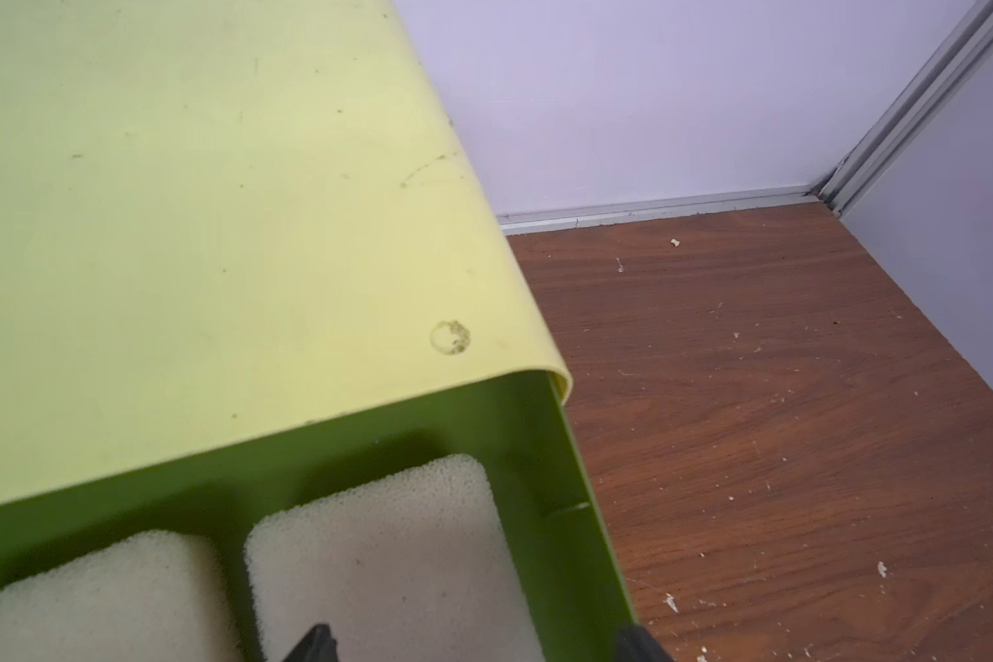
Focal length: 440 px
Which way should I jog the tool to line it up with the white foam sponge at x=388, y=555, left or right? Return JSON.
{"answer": "left"}
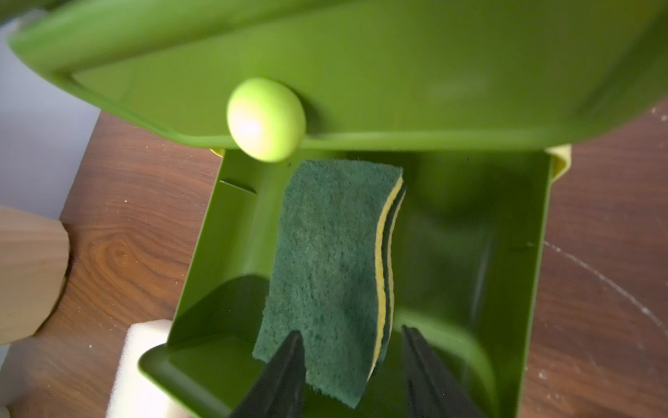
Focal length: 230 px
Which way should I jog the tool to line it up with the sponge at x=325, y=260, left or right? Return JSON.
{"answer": "left"}
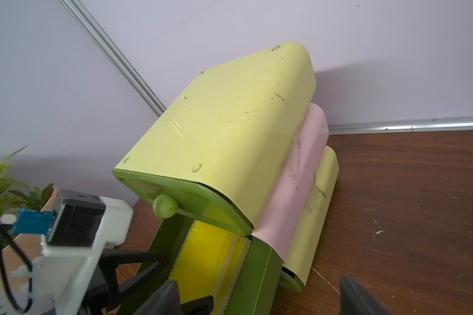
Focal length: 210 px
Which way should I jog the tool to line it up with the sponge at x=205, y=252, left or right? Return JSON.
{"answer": "left"}
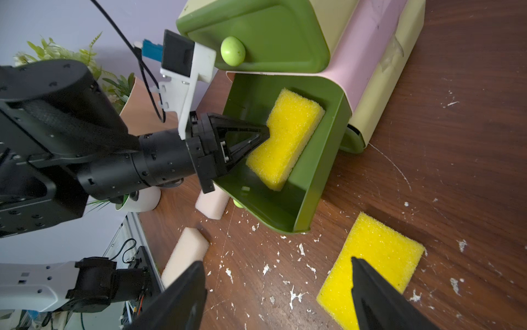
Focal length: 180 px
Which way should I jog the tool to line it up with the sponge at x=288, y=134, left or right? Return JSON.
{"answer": "right"}
